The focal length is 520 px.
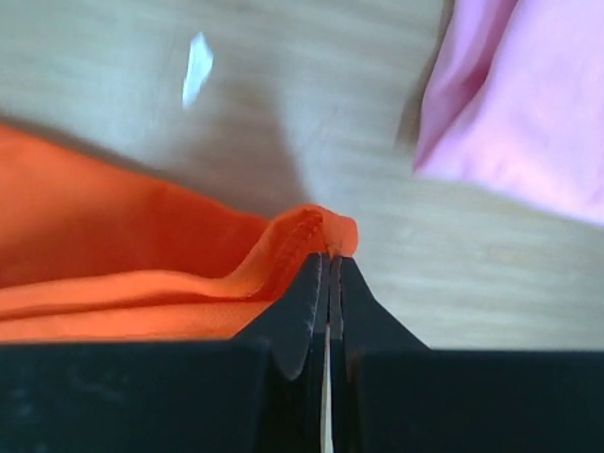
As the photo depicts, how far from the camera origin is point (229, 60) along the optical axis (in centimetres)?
22.6

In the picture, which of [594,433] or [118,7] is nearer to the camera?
[594,433]

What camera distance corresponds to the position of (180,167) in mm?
242

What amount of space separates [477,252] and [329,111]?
12.2cm

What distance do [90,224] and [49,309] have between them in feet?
0.130

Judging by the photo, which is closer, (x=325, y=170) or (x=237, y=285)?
(x=237, y=285)

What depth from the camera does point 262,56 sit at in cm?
22.7

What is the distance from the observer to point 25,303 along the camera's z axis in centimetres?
22.8

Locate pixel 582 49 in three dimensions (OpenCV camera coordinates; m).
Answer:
(0.123, -0.078, 0.215)

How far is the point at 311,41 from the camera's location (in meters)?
0.228

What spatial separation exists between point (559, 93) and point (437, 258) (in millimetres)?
111

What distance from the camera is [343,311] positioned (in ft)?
0.320

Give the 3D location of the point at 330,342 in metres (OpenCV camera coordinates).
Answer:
(0.005, 0.019, 0.084)

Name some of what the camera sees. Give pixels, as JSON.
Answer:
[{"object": "orange hem", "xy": [311, 231]}]

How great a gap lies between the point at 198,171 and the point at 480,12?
14.7 cm

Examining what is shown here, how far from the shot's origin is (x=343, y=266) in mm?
129

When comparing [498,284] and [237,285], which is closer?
[237,285]

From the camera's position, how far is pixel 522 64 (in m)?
0.213
